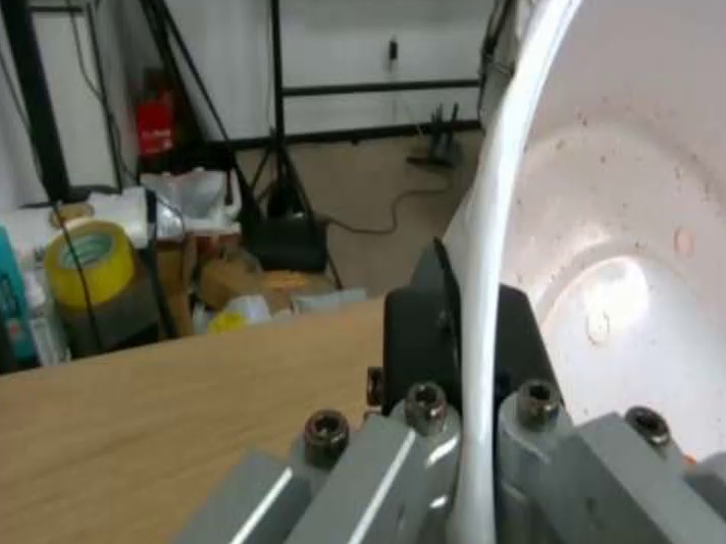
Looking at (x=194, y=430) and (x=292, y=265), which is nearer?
(x=194, y=430)

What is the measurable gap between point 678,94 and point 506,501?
164 millimetres

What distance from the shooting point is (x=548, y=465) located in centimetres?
9.0

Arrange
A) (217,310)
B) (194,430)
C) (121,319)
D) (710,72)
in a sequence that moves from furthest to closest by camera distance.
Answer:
(217,310) > (121,319) > (194,430) > (710,72)

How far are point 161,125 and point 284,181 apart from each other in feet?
2.012

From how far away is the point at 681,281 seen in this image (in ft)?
0.662

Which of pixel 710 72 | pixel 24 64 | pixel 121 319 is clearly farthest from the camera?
pixel 24 64

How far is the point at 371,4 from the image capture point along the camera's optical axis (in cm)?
271.5

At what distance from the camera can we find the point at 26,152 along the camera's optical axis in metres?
1.138

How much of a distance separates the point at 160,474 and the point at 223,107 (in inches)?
96.22

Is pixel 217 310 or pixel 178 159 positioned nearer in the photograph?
pixel 217 310

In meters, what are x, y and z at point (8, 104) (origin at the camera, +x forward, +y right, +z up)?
(1.069, -0.726, 0.258)

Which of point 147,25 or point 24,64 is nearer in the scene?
point 24,64

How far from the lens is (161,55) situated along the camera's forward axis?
2341 mm

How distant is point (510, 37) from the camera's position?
1773mm

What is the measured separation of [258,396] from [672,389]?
0.443 metres

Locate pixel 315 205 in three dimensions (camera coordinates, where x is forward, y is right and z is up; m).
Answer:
(2.470, -0.227, 0.246)

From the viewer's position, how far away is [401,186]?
2650 millimetres

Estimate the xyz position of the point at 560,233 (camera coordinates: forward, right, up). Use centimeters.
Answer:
(20.0, 8.2, 1.2)

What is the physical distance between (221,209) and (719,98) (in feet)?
5.871

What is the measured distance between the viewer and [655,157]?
201mm

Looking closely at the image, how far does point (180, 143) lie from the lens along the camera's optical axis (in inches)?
97.17

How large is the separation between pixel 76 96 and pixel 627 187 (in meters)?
1.614
